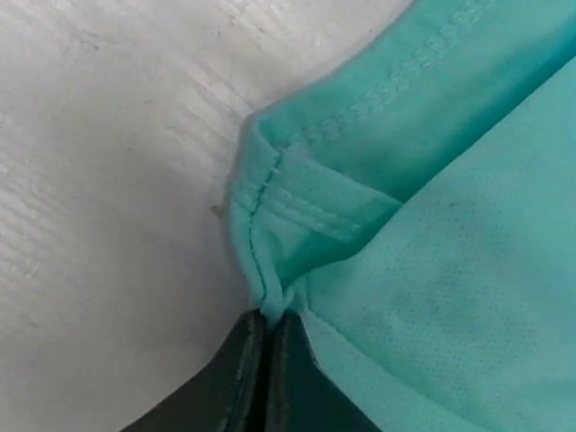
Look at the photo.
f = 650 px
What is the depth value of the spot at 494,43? 14.9 cm
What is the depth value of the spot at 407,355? 15.8 cm
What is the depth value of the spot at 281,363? 10.7 cm
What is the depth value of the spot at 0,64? 12.8 cm
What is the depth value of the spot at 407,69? 14.6 cm
